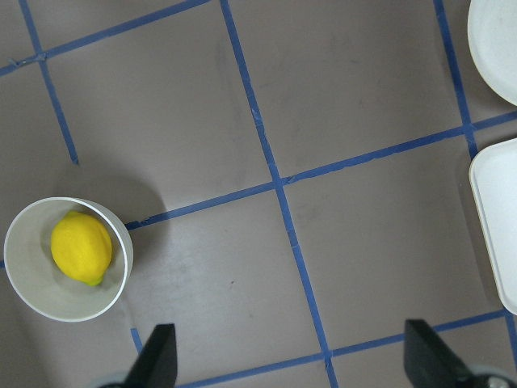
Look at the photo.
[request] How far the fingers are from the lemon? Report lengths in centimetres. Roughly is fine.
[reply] Roughly 36 cm.
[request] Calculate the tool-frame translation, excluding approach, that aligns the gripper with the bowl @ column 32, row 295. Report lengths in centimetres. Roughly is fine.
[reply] 29 cm to the left, 10 cm down.
